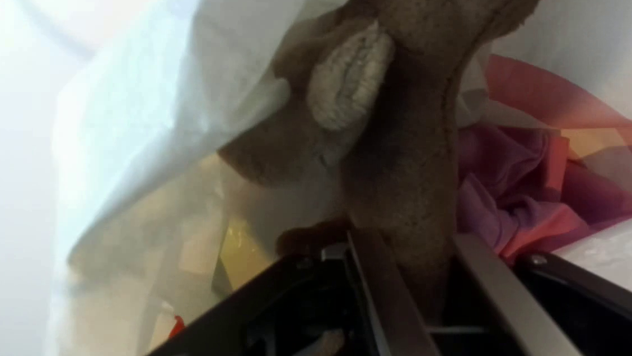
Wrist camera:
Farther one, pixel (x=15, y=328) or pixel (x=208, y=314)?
Pixel (x=15, y=328)

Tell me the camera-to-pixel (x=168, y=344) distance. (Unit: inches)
About 3.3 in

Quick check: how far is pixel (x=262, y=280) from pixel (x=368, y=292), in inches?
About 1.1 in

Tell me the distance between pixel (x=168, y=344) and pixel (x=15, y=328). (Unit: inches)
About 16.1 in

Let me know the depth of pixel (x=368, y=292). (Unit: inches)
About 3.9 in

